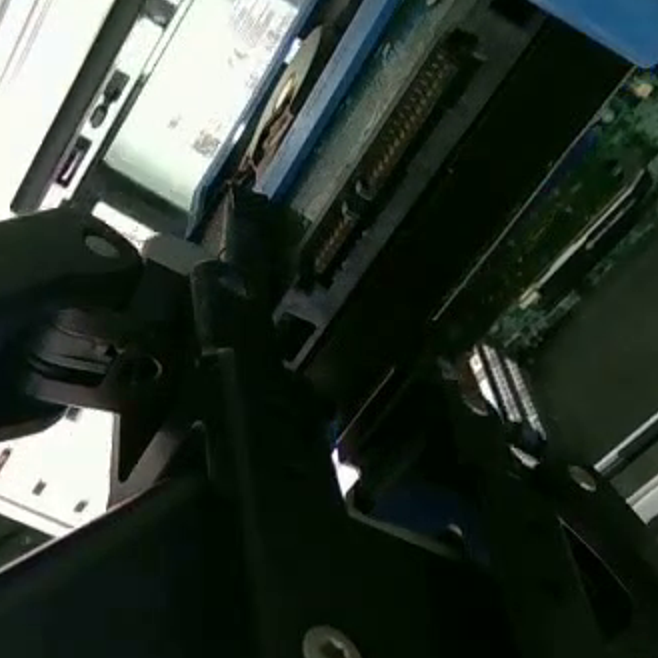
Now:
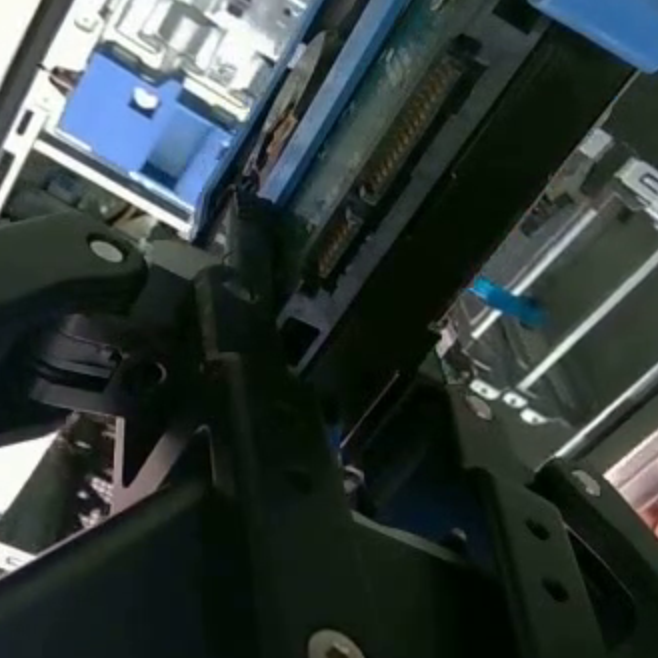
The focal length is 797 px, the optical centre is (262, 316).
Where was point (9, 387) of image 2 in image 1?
on the gripper
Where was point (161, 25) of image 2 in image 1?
out of view
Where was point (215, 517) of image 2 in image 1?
on the gripper
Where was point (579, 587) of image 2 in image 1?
on the gripper
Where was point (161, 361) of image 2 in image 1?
moved
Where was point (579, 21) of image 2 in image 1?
moved
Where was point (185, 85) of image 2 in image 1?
out of view
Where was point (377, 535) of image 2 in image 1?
on the gripper
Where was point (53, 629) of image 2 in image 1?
on the gripper
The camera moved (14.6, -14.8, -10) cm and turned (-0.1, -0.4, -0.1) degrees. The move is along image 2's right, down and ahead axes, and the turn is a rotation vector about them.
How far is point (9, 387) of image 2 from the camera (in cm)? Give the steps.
Same point in image 1: it moves with the camera, so can't triangulate
Depth ≈ 10.0 cm
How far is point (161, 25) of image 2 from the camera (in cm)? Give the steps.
Same point in image 1: out of view, so can't triangulate
Depth ≈ 31.7 cm
